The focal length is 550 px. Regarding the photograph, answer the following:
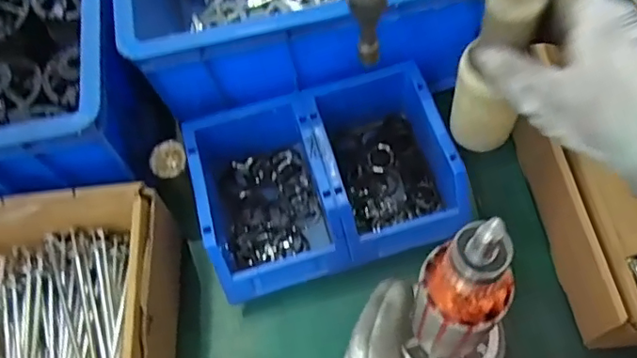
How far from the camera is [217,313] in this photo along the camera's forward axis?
481 mm

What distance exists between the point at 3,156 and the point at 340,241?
257 millimetres

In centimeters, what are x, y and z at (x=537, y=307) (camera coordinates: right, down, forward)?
(18.4, 10.8, 45.2)

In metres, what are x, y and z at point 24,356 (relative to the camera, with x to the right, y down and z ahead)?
(-0.222, 0.135, 0.429)

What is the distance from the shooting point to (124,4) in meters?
0.455

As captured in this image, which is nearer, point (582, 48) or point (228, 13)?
point (582, 48)

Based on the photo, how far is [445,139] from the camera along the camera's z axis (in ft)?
1.486

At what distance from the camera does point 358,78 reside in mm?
498

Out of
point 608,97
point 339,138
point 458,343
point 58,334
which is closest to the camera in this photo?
point 608,97

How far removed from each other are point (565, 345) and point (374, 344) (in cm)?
17.4

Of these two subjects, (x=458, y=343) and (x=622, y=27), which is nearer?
(x=622, y=27)

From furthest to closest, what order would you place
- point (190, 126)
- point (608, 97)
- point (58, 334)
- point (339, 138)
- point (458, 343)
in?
1. point (339, 138)
2. point (190, 126)
3. point (58, 334)
4. point (458, 343)
5. point (608, 97)

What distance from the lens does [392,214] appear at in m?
0.497

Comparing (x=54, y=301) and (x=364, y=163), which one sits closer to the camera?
(x=54, y=301)

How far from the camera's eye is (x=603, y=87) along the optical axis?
11.23 inches

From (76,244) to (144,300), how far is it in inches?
4.26

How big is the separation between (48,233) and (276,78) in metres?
0.228

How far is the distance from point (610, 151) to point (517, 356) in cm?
21.5

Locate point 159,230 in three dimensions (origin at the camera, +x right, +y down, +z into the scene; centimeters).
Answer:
(-12.4, 4.1, 43.9)

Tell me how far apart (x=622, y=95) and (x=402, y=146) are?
252mm

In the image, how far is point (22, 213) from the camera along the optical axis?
0.454 m

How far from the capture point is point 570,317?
44.1 centimetres

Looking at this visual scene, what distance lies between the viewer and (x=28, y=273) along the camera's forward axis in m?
0.463
